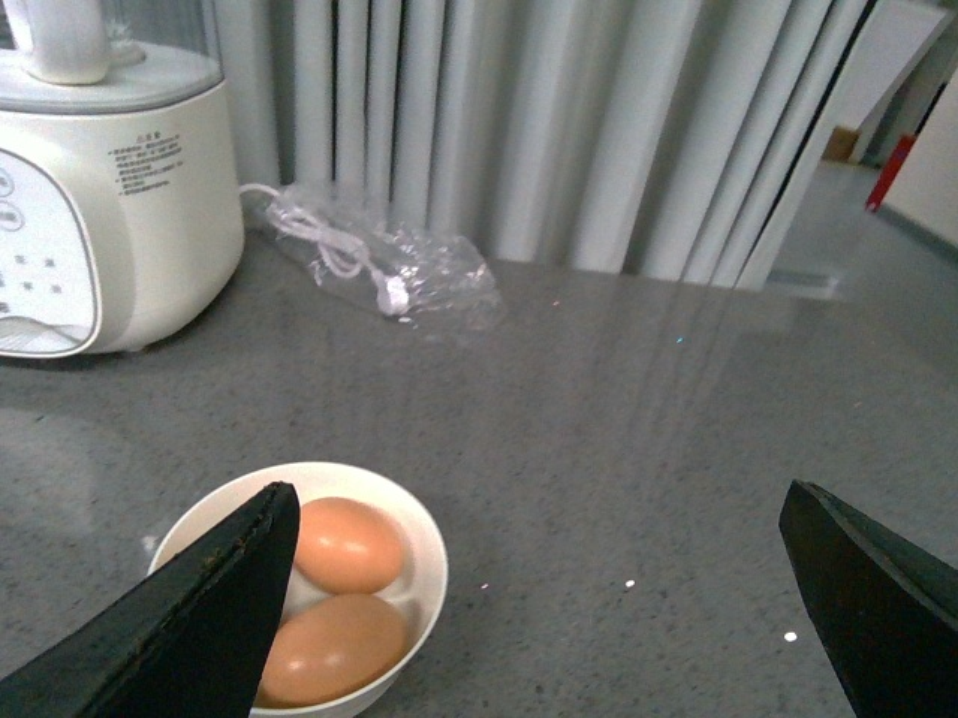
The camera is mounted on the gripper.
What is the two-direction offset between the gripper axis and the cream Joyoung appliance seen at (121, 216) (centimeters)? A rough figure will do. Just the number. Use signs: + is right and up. [-22, -3]
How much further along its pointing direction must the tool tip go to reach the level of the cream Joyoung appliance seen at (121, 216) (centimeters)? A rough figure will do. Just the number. 27
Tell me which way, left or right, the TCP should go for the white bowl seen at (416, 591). left
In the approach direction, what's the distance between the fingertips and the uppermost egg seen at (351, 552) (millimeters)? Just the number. 113
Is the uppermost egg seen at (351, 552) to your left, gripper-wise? Yep
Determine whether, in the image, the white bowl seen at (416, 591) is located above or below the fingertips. Below
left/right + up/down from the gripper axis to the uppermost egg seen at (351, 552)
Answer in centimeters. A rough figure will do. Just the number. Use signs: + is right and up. [-7, -14]
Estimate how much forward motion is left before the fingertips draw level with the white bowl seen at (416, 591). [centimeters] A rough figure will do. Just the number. 11
